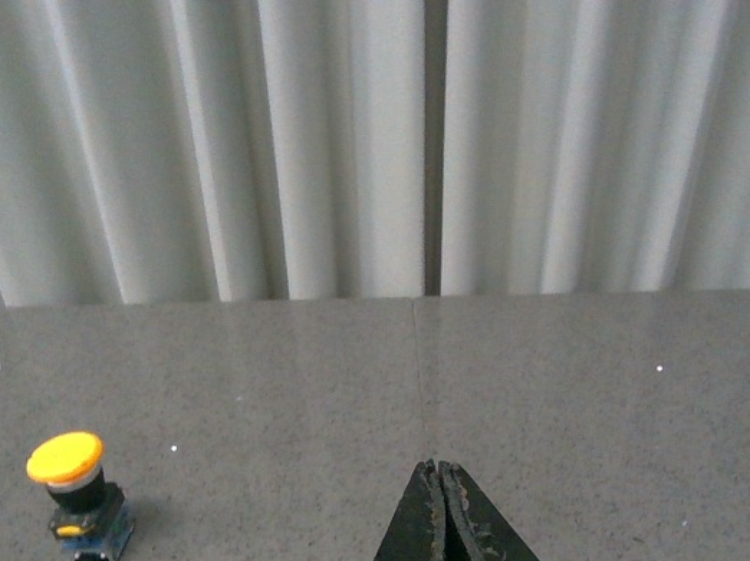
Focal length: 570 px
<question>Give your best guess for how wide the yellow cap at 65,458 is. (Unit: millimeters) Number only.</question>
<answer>38</answer>
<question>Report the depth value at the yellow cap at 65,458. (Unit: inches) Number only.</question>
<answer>12.1</answer>
